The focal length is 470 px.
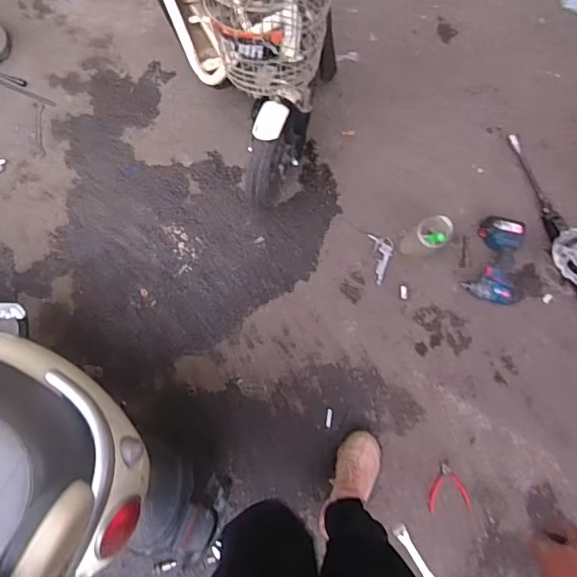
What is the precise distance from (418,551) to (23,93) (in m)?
1.849

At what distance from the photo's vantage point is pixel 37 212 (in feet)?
4.759

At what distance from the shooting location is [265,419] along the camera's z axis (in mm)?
1389

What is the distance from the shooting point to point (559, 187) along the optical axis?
1.573 meters

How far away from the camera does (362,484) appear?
4.317 ft

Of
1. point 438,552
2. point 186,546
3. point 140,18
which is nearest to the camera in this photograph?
point 186,546

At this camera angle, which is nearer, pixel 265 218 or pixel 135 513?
pixel 135 513

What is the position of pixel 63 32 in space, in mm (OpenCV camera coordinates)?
(-780, -886, 1526)

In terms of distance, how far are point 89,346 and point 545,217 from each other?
1.456 m

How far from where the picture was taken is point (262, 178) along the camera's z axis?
1253 millimetres

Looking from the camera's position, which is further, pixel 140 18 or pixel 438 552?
pixel 140 18

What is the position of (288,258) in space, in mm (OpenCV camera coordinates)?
(-4, -98, 1470)

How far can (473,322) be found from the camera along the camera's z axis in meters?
1.477

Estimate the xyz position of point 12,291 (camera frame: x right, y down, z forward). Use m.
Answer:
(-0.853, 0.007, 1.401)

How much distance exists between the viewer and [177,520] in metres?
0.956

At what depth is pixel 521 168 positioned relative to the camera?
1561mm

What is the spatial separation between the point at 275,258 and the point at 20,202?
841mm

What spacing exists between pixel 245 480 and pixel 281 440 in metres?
0.146

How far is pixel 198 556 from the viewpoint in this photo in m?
0.959

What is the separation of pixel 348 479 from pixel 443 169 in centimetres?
101.1

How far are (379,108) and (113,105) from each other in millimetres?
905

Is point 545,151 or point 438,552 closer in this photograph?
point 438,552

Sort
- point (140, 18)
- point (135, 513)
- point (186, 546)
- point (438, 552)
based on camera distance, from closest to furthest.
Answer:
point (135, 513), point (186, 546), point (438, 552), point (140, 18)
